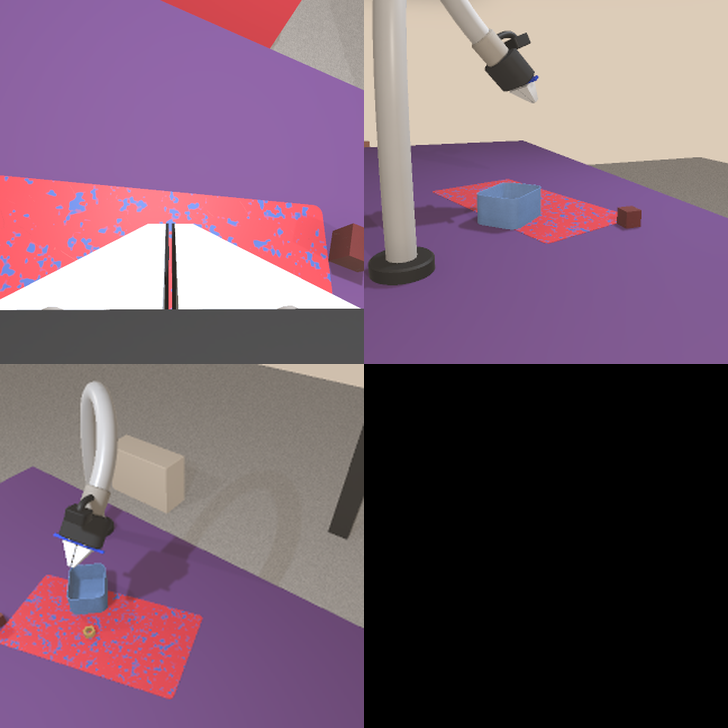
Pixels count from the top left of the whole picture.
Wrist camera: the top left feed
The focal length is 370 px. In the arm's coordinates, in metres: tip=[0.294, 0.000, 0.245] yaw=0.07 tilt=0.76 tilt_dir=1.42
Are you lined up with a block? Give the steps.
Block: pixel (356, 248)
Spot straight below the gripper: (117, 293)
Gap right in the image ~ 0.216 m
Gap up in the image ~ 0.041 m
Image right, in the arm's axes = (cos(yaw), sin(yaw)) = (cos(0.07), sin(0.07)) = (0.998, 0.070)
Image up, in the arm's axes = (-sin(yaw), cos(yaw)) = (-0.070, 0.998)
Move = gap right * image right + gap up * image up = 0.216 * (0.998, 0.070) + 0.041 * (-0.070, 0.998) = (0.213, 0.056) m
Goal = tip + move = (0.294, 0.000) + (0.213, 0.056) = (0.507, 0.056) m
Distance to move = sqrt(0.213**2 + 0.056**2) = 0.220 m
Lined up (within 0.02 m)? 0.220 >= 0.02, so no
